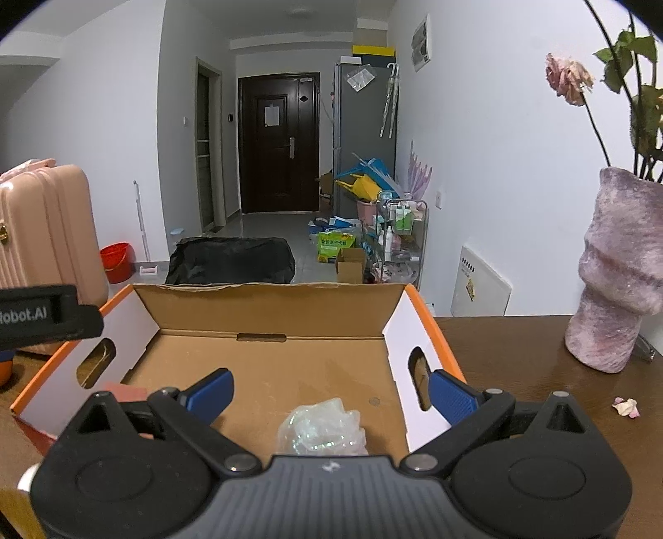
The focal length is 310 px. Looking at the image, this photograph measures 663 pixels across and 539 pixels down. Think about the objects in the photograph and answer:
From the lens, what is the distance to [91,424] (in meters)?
0.062

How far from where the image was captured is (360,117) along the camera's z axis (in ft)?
7.785

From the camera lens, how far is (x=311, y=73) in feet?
11.450

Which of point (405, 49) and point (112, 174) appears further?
point (112, 174)

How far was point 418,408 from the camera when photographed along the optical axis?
0.741 feet

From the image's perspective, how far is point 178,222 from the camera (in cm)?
259.4

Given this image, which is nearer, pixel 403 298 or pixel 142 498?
pixel 142 498

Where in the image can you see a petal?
(626,406)

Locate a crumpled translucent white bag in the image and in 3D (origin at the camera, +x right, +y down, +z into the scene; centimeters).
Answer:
(323, 427), at (-0.5, 7.6, 17.1)

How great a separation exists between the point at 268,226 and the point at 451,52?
122.67 inches

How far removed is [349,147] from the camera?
8.199 ft

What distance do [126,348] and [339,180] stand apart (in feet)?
7.928

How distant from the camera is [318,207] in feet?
14.844

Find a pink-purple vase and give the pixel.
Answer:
(618, 270)

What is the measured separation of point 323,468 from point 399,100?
2863 millimetres

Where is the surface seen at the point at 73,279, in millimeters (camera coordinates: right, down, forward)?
(-330, -25, 289)

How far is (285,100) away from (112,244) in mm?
3021

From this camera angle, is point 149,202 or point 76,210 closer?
point 76,210

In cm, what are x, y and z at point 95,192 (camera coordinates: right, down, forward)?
(-217.3, -98.1, 208.5)

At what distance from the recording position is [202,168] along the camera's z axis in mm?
3135
